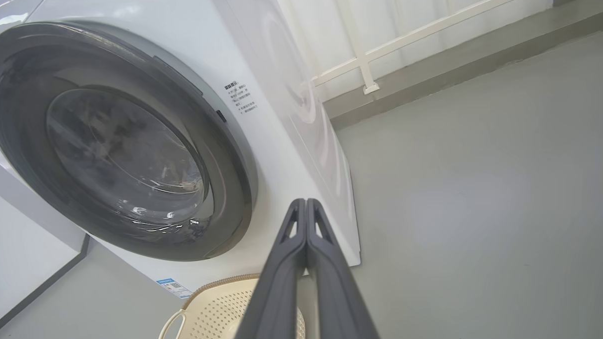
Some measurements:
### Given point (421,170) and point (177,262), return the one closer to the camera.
The nearer one is point (177,262).

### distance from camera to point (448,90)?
About 106.4 centimeters from the camera.

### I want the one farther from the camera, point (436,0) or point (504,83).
Point (436,0) is farther.

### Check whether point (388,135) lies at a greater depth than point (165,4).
Yes

